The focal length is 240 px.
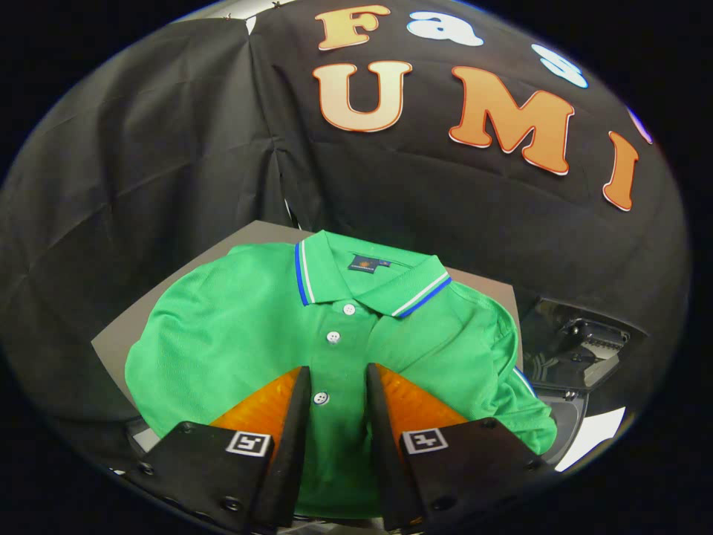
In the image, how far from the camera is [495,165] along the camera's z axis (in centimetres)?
53.0

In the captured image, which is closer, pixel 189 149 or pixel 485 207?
pixel 189 149

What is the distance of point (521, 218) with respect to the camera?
1.936 ft

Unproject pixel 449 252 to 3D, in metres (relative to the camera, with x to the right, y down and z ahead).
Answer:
(0.322, -0.061, 0.780)

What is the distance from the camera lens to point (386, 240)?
0.87 metres

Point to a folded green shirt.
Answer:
[244, 334]

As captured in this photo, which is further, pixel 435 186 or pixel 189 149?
pixel 435 186

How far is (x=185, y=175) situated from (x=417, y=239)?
29.67 inches

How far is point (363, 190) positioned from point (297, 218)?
29.6 centimetres

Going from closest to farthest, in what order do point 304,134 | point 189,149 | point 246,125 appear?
point 189,149 < point 246,125 < point 304,134

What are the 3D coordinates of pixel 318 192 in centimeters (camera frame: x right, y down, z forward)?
(-13.9, -32.5, 84.8)

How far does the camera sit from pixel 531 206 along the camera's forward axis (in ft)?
1.81

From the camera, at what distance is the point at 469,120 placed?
47.4 centimetres

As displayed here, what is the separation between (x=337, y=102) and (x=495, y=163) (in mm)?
518

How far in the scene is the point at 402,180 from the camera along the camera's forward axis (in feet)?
2.27

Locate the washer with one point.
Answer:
(574,350)

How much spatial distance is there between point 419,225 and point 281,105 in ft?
2.20

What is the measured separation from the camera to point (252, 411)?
0.08 m

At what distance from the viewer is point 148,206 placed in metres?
0.38
